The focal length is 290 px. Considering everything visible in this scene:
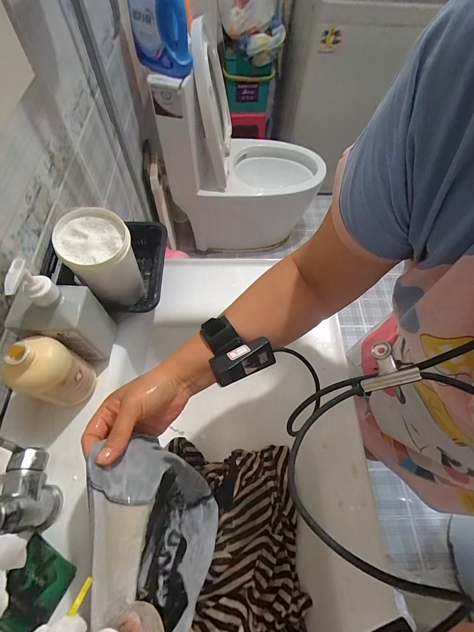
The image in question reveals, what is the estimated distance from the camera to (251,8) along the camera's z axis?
3.534 feet

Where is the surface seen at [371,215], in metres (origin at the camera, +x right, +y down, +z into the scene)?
(0.110, -0.082, 0.237)

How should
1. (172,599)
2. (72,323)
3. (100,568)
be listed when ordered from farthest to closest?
(72,323)
(172,599)
(100,568)

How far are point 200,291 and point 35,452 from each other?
13.22 inches

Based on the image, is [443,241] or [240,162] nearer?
[443,241]

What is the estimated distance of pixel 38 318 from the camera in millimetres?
349

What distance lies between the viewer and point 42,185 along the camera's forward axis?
484 mm

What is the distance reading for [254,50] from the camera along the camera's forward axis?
3.833ft

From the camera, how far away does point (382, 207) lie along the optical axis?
0.746 ft

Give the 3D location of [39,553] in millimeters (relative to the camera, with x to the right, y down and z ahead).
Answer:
(-235, 281, 344)

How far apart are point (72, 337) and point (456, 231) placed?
415 millimetres

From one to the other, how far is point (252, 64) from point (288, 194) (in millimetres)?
563

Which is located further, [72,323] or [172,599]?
[72,323]

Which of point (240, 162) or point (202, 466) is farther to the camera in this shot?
point (240, 162)

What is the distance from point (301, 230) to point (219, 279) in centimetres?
116.3

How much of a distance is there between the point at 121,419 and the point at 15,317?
195 mm

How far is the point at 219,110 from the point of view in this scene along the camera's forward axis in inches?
46.77

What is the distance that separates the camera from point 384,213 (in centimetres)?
22.9

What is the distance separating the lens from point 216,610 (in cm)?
39.2

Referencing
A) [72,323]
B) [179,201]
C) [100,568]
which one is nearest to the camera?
[100,568]

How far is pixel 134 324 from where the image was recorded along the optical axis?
1.662 feet

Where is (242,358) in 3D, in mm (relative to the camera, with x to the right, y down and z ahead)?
(6, 45, 307)

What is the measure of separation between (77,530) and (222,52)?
1.487 m
